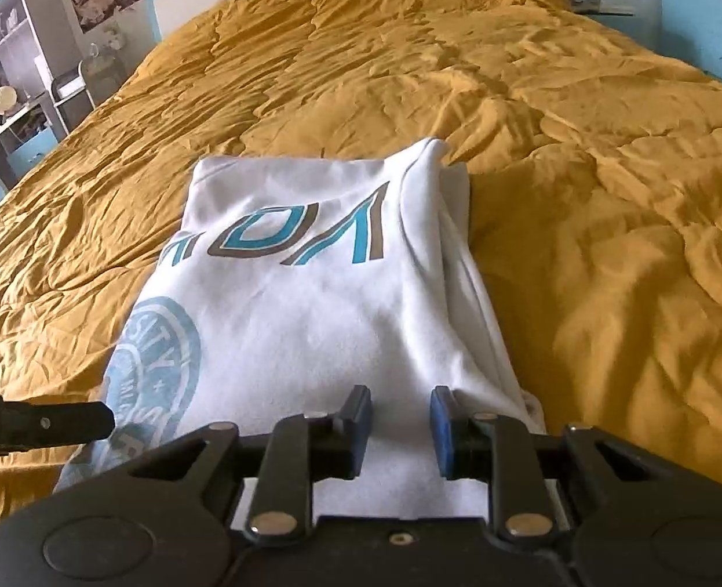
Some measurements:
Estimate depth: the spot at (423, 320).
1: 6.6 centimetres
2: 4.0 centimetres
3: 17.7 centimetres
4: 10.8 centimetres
3

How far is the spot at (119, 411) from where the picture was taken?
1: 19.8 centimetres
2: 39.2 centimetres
1

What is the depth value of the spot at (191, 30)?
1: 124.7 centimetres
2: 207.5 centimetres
1

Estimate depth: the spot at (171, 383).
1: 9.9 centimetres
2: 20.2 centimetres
2

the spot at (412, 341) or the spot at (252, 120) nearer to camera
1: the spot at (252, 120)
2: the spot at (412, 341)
2

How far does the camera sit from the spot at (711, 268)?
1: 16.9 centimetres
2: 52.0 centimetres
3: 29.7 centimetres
1

